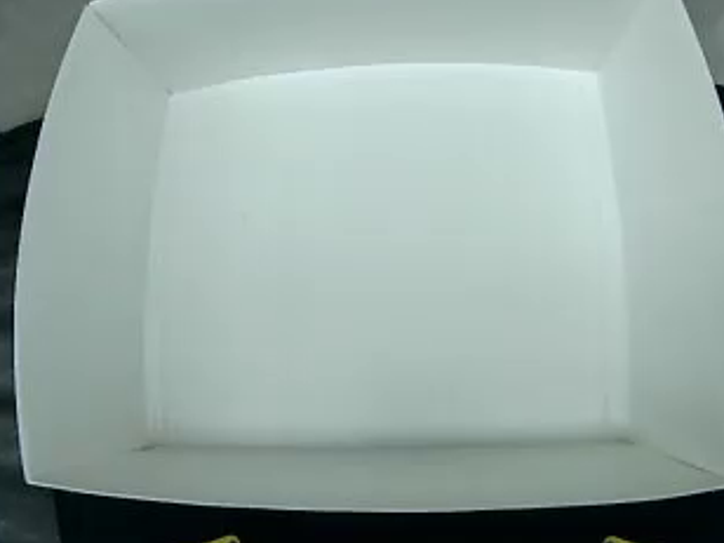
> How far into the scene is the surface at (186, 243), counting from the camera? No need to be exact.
377 mm
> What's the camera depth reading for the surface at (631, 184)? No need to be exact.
319 mm
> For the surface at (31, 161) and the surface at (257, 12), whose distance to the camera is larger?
the surface at (31, 161)
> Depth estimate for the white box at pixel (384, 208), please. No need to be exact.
362 mm
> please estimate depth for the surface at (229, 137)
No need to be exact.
388 mm
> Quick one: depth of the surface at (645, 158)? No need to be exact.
293 mm
